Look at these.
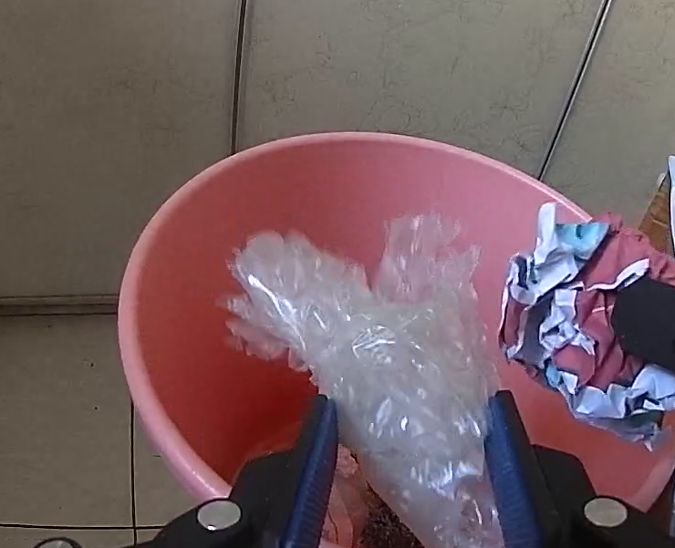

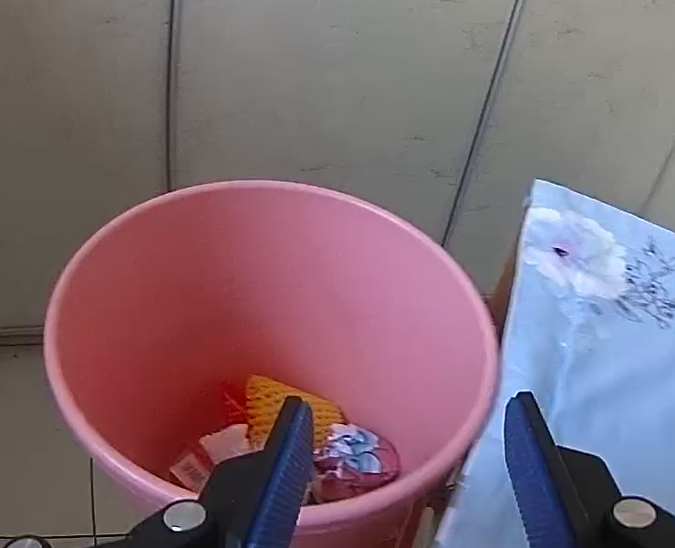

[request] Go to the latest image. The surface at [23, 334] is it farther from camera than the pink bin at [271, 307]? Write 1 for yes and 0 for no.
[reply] 1
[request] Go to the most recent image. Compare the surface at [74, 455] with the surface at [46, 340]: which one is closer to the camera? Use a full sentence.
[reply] The nearer to the camera, of the surface at [74, 455] and the surface at [46, 340], is the surface at [46, 340].
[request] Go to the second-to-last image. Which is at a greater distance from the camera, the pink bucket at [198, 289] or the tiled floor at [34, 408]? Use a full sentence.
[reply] In terms of distance to the camera, between the pink bucket at [198, 289] and the tiled floor at [34, 408] the larger belongs to the tiled floor.
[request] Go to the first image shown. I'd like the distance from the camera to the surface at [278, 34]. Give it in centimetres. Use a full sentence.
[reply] The surface at [278, 34] lies at roughly 51.7 cm from the camera.
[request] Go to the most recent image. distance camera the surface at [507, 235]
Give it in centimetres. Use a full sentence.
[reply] Seen from the camera, the surface at [507, 235] lies at a depth of 85.7 cm.
